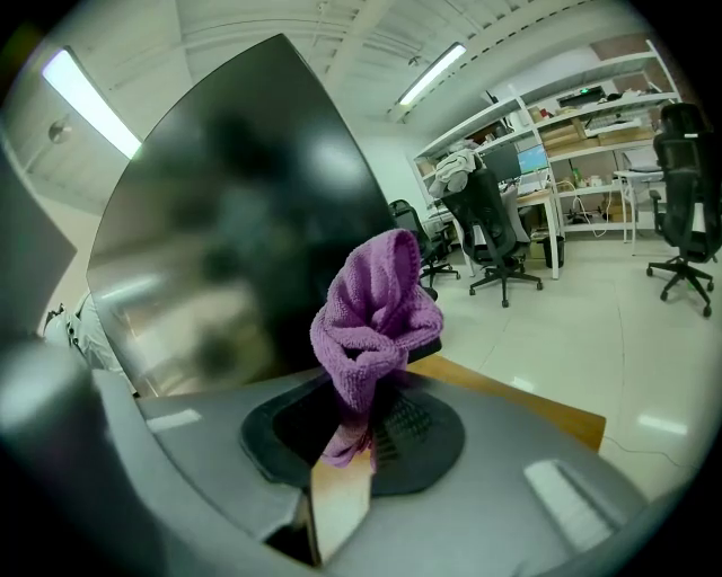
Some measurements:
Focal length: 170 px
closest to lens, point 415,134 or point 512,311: Point 512,311.
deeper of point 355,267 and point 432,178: Point 432,178.
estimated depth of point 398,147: 232.5 cm.
